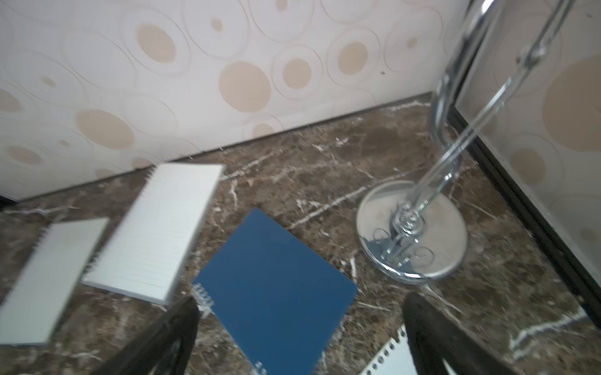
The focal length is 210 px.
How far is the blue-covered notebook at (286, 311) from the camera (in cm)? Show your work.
Real size ≈ 21.4 cm
Opposite edges: (214, 255), (327, 344)
Size in pixels = √((327 - 214)² + (344 - 255)²) = 144 px
Depth = focal length × real size / size in pixels = 210 × 21.4 / 144 = 31.2 cm
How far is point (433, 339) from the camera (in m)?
0.074
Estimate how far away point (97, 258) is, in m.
0.411
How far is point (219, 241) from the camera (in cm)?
37.2
